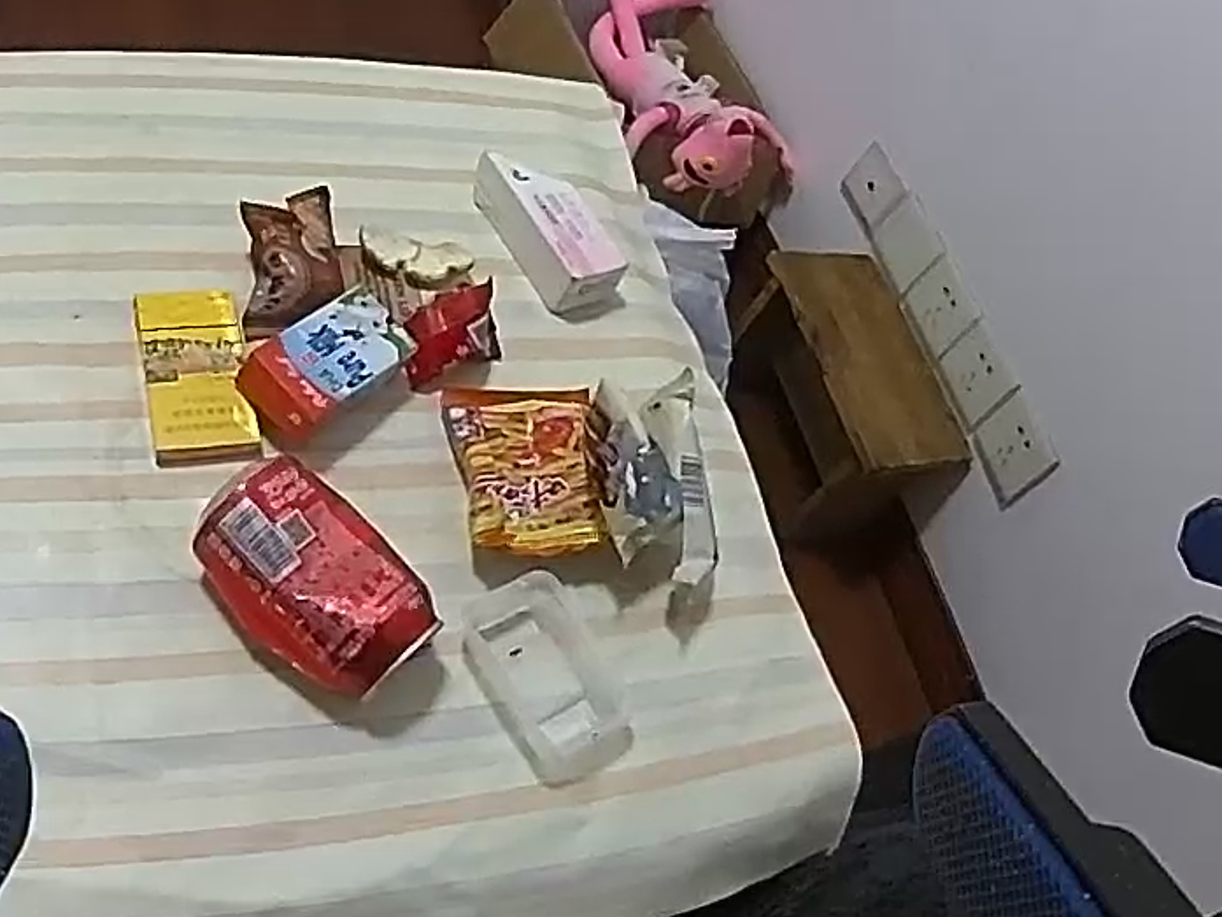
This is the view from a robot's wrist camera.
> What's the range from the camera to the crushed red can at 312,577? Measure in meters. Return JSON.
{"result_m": 0.463}
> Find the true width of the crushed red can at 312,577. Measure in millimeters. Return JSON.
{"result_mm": 108}
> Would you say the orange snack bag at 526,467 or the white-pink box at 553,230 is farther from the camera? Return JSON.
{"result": "white-pink box"}
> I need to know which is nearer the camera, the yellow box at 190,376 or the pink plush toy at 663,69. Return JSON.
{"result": "yellow box"}
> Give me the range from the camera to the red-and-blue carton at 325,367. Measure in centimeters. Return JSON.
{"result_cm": 54.6}
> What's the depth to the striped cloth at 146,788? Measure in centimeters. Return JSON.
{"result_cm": 43.7}
